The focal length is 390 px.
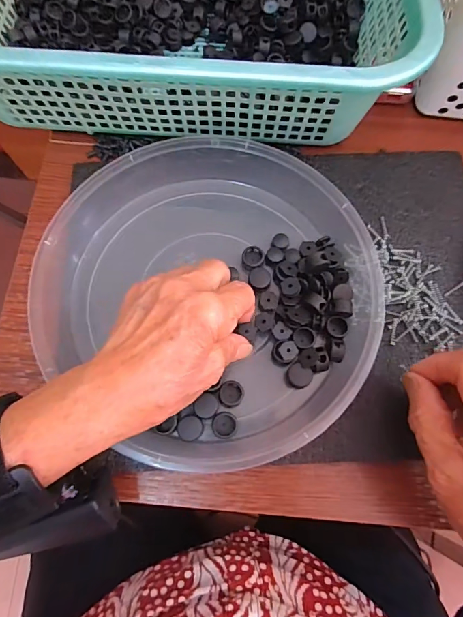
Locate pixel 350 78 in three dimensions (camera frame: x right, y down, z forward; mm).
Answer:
(78, -151, 253)

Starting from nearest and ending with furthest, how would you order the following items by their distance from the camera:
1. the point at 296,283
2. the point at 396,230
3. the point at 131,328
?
the point at 131,328 → the point at 296,283 → the point at 396,230

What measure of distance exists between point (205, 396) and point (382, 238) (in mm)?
187

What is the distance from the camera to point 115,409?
0.632ft

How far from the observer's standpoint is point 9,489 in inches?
6.89

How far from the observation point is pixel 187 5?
36.8cm

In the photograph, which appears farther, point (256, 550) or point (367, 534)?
point (367, 534)

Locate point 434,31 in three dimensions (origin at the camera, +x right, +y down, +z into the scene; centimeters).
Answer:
(13.5, -18.4, 25.6)

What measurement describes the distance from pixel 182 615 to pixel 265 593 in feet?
0.199

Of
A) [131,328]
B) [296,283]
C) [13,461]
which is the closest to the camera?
[13,461]

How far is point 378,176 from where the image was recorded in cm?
33.1

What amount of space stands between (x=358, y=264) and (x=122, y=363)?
0.191m

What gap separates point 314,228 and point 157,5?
268mm

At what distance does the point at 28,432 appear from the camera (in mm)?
184

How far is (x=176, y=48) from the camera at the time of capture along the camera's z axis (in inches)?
14.63

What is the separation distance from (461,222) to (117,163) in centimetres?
27.9

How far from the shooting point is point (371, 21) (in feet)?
1.097

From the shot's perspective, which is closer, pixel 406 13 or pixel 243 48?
pixel 406 13

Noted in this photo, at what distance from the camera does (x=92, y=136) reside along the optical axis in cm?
34.7

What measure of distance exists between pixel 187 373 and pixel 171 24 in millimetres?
346

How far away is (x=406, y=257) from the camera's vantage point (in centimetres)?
30.7

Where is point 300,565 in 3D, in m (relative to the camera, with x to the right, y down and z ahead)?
(0.056, 0.208, 0.317)

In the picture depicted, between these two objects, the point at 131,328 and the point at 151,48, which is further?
the point at 151,48
